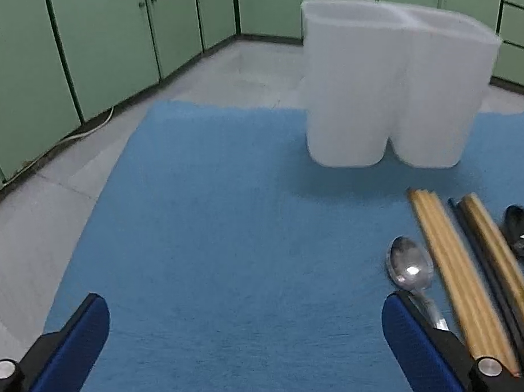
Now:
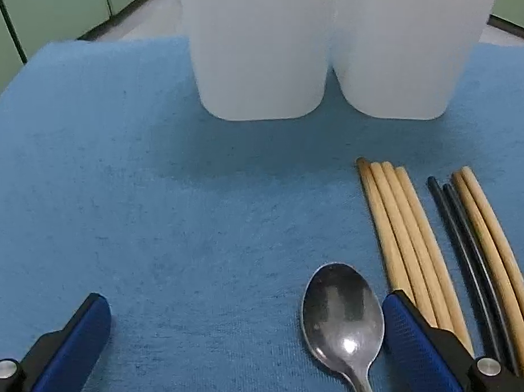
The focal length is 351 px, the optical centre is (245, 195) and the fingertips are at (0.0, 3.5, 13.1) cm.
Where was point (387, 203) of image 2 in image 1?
[428, 217]
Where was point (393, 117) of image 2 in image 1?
[425, 166]
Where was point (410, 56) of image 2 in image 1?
[435, 126]
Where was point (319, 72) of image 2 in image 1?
[383, 136]
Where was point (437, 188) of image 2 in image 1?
[456, 207]
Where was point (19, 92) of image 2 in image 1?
[151, 139]
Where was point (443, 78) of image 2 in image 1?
[456, 139]
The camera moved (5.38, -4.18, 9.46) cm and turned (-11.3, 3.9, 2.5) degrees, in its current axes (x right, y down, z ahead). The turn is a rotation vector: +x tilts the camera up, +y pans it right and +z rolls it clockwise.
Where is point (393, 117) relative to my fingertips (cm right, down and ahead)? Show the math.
In image 1: (425, 166)
Lens distortion: large, but it has little effect on this depth
Corrected for the turn = (425, 166) rotated by (11.3, -3.9, -2.5) degrees = (399, 89)
Shift in y = 89 − 117 = -28 px
Pixels from centre = 89 − 195 = -106 px
Depth = (focal length × move down − pixels from centre × move ahead) ÷ shift = (351 × (-4.18) − (-106) × 9.46) ÷ (-28) = (-1467.18 − (-1002.76)) ÷ (-28) = -464.42 ÷ (-28) = 16.6 cm
Right of the camera ≈ 7.6 cm
Down from the camera ≈ -4.1 cm
Offset = (right, down, depth) − fingertips = (7.6, -4.1, 16.6) − (0.0, 3.5, 13.1) = (7.6, -7.6, 3.5) cm
Between the fingers? no
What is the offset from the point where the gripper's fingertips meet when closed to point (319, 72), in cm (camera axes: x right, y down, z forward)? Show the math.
In image 1: (383, 136)
Lens distortion: too large to triangulate
Depth ≈ 15.7 cm
Right of the camera ≈ 3.6 cm
Down from the camera ≈ -5.9 cm
Offset = (right, down, depth) − fingertips = (3.6, -5.9, 15.7) − (0.0, 3.5, 13.1) = (3.6, -9.4, 2.6) cm
Between the fingers? no
